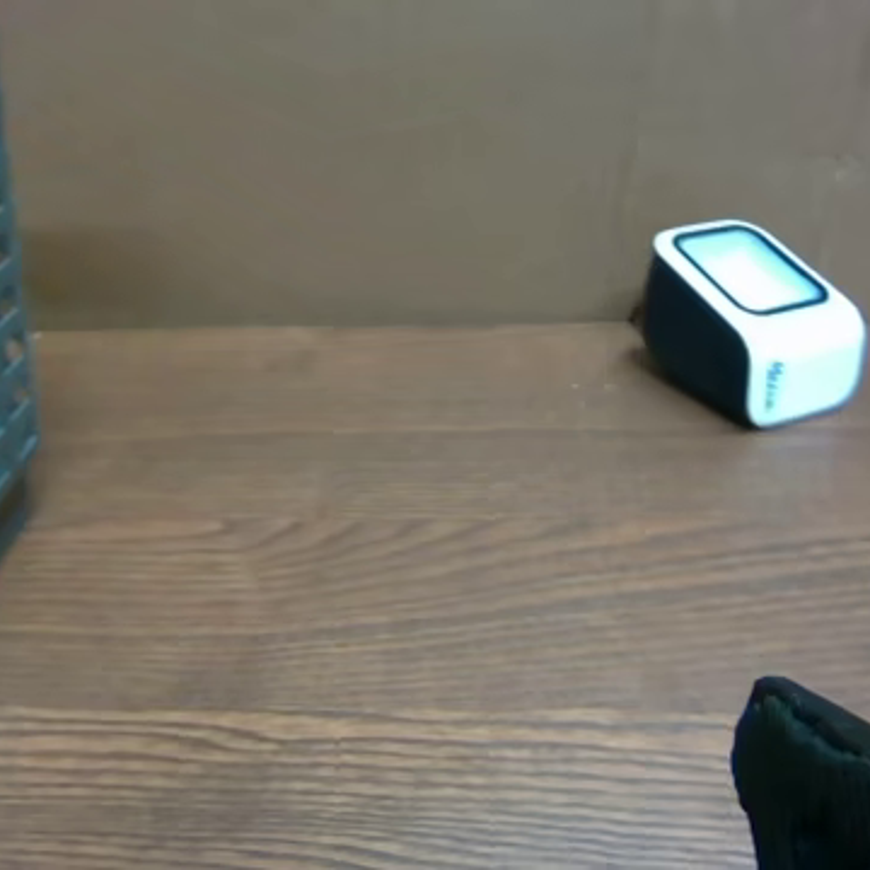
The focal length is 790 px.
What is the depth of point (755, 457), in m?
0.443
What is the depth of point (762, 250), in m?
0.499
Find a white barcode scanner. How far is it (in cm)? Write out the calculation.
Position in the image: (752, 327)
Endpoints: (655, 254), (840, 402)
Size in pixels = √((840 - 655)² + (402 - 254)²) = 237 px
Real size ≈ 14.4 cm
Depth = focal length × real size / size in pixels = 790 × 14.4 / 237 = 48.0 cm
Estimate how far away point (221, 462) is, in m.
0.458
